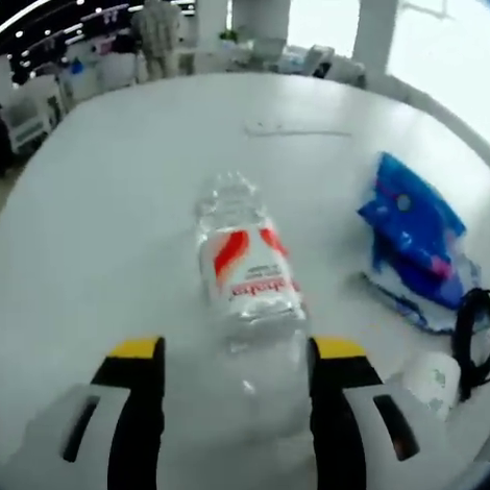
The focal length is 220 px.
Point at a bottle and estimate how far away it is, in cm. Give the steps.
Location: (255, 299)
Edges: (215, 310), (300, 293)
Apparent span = √((300 − 215)² + (310 − 293)²) = 87 px
Physical span ≈ 4.2 cm
Depth = focal length × physical span ÷ apparent span = 220 × 4.2 ÷ 87 = 10.6 cm
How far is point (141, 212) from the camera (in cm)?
20.5
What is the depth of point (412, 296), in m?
0.15
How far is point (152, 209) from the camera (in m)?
0.21
